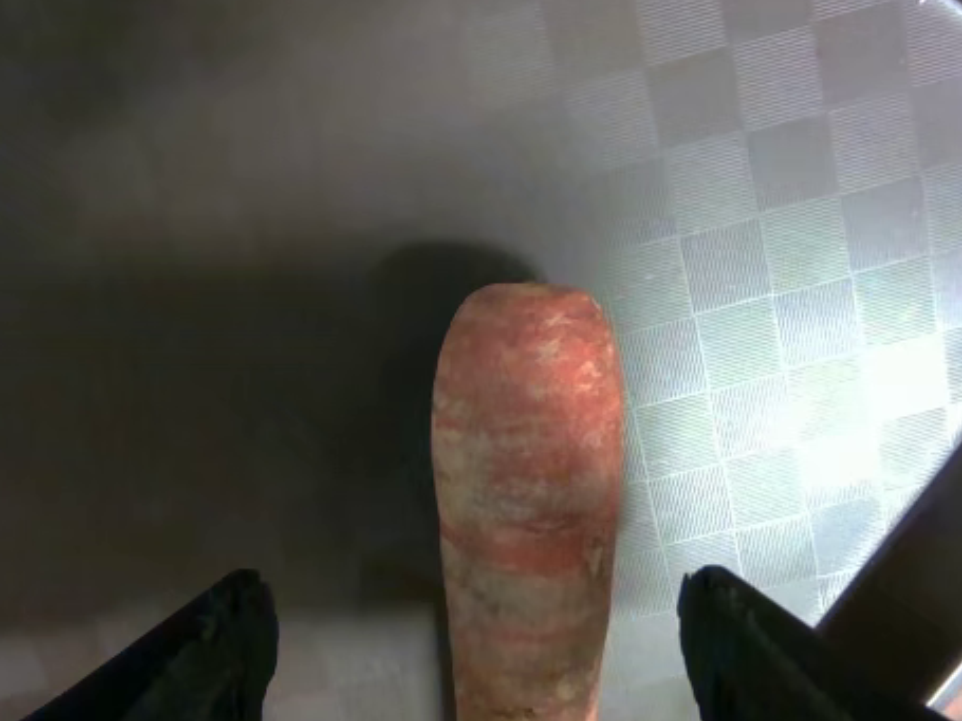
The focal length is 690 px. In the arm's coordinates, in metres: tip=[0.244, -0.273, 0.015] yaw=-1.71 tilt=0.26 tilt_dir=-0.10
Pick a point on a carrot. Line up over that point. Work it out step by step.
Carrot: at (527, 487)
Spot straight below the gripper: (465, 603)
Error right in the image ~ 0.008 m
Error up in the image ~ 0.019 m
Image right, in the arm's axes = (cos(yaw), sin(yaw)) = (cos(-1.71), sin(-1.71)) = (-0.139, -0.990)
Image up, in the arm's axes = (-sin(yaw), cos(yaw)) = (0.990, -0.139)
Move = error right * image right + error up * image up = 0.008 * (-0.139, -0.990) + 0.019 * (0.990, -0.139) = (0.018, -0.011) m
Goal = tip + move = (0.244, -0.273) + (0.018, -0.011) = (0.262, -0.284) m
Distance to move = sqrt(0.018**2 + (-0.011)**2) = 0.021 m
Lined up already (within 0.02 m)? 0.021 >= 0.02, so no
